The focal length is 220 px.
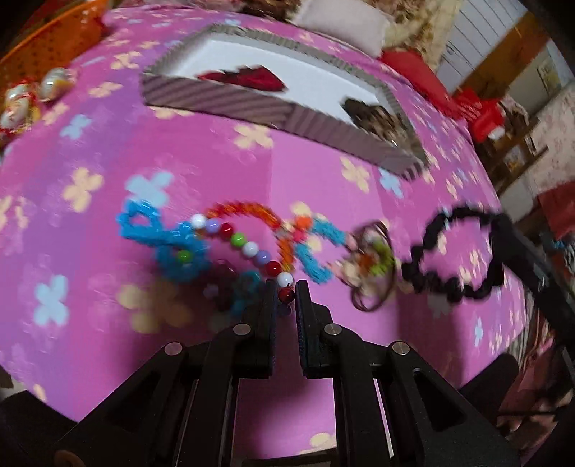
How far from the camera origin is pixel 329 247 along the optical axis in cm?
16.7

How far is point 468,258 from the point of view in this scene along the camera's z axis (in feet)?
0.811

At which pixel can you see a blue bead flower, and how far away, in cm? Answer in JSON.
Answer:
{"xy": [169, 241], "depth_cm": 12.4}

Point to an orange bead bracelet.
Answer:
(244,210)

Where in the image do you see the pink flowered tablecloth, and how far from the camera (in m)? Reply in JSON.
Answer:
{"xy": [108, 273], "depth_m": 0.105}

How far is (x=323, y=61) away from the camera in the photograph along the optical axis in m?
0.291

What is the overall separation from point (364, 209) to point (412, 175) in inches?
4.18

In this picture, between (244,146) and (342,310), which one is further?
(244,146)

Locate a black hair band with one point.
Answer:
(453, 252)

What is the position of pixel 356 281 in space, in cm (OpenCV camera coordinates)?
(5.2, 3.4, 15.3)

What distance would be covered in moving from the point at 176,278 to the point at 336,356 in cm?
10.0

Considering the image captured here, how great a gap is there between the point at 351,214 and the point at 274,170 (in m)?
0.077

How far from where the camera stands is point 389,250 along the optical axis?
181 millimetres

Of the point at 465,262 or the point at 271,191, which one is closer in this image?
the point at 271,191

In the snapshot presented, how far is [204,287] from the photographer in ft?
0.411

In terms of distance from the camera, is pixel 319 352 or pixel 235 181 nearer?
pixel 319 352

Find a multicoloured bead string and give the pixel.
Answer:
[248,248]

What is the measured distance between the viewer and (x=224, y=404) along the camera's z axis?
0.149 feet

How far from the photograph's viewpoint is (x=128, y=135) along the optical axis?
0.144 m

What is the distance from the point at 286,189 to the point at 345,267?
3.00 inches

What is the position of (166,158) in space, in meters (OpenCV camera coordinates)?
(-0.092, -0.060, 0.149)

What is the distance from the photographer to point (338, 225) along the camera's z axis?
17.8 centimetres
